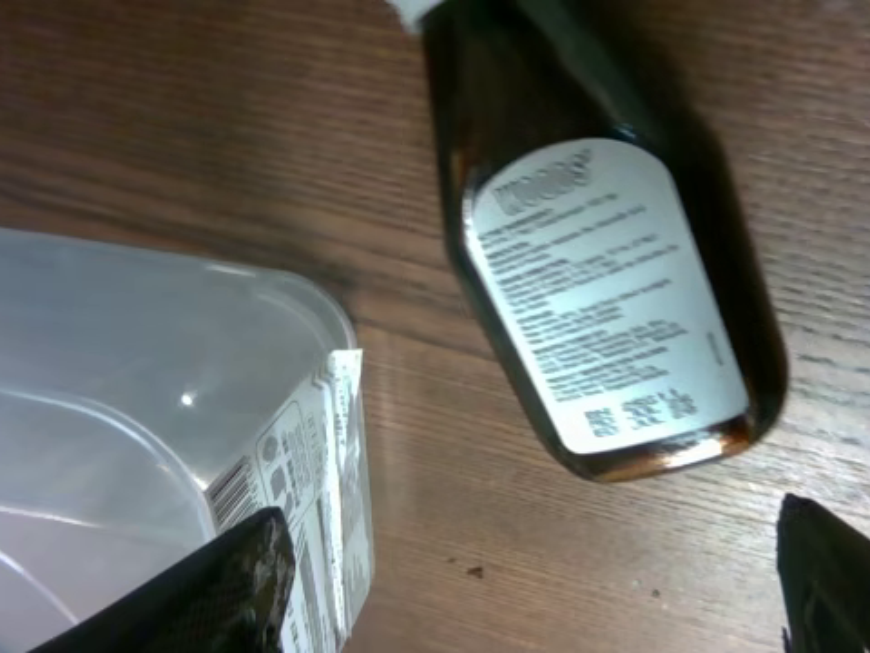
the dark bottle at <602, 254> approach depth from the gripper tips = 0.021 m
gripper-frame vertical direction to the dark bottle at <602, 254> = up
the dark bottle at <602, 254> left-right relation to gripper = right
